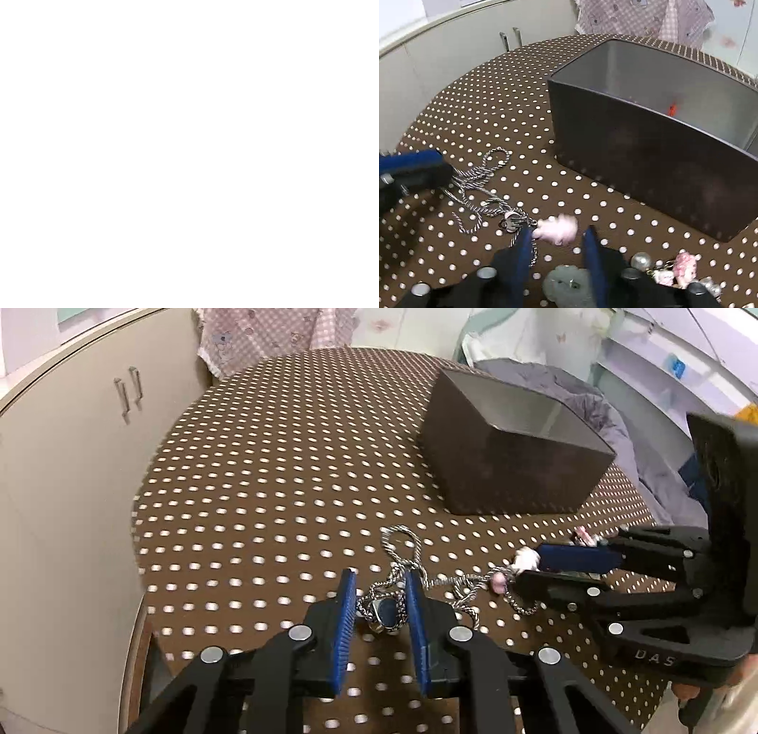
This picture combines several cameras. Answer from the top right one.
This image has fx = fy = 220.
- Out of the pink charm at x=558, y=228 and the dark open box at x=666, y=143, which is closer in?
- the dark open box
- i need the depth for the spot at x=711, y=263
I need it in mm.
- 104mm
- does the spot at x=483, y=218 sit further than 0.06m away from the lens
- yes
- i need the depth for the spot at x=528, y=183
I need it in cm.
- 15.2cm
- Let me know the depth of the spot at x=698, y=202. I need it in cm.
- 10.8cm
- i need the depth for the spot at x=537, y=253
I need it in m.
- 0.117m
